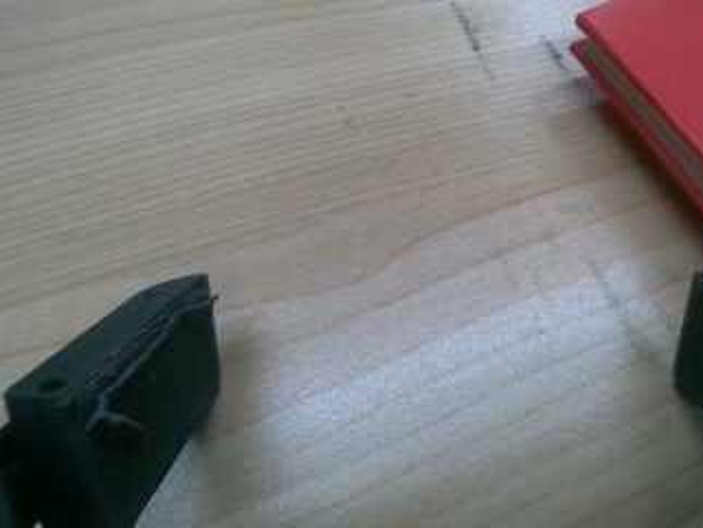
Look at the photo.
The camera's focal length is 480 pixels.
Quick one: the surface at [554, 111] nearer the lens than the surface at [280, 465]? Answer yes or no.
no
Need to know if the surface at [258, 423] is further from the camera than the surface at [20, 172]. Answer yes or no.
no
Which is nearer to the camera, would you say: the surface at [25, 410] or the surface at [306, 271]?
surface at [25, 410]
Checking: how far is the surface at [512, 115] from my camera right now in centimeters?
12.4
